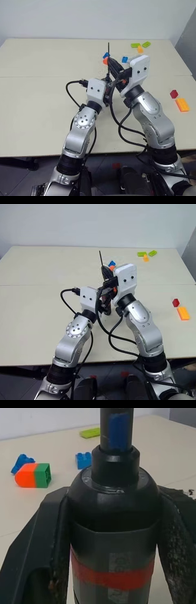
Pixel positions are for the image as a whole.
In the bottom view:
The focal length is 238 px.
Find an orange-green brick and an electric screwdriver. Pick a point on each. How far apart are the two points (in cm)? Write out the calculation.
Orange-green brick: at (33, 475), depth: about 36.9 cm
Electric screwdriver: at (113, 506), depth: about 7.4 cm
Gap across the image: about 9.8 cm
Depth gap = 36.9 - 7.4 = 29.5 cm
Total distance = sqrt(gap across the image^2 + depth gap^2) = sqrt(9.8^2 + 29.5^2) = 31.1 cm
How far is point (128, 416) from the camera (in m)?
0.074
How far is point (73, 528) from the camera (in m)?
0.083
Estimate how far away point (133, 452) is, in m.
0.079
